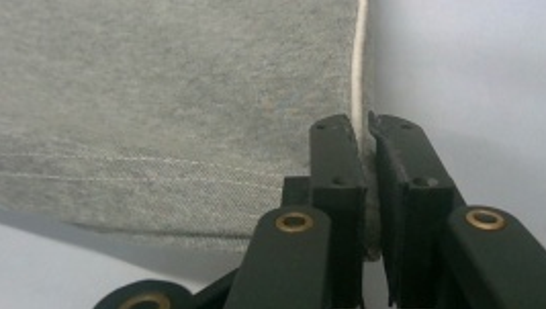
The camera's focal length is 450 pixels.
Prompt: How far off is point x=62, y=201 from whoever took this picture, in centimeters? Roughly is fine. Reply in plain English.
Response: Approximately 14 cm.

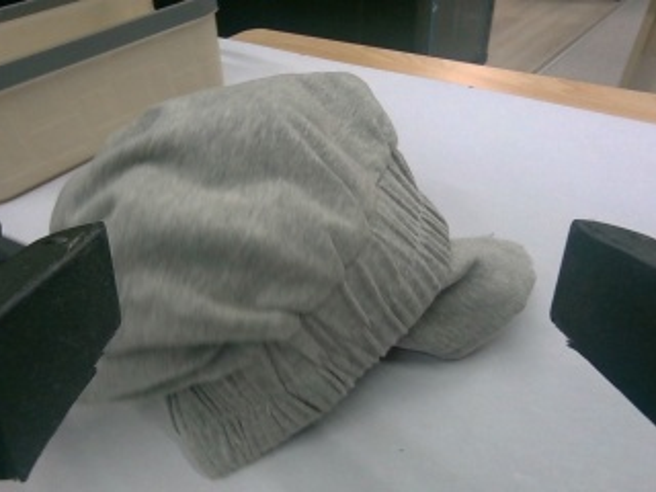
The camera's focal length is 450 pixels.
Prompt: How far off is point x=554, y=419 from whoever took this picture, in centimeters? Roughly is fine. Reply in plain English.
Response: Approximately 18 cm.

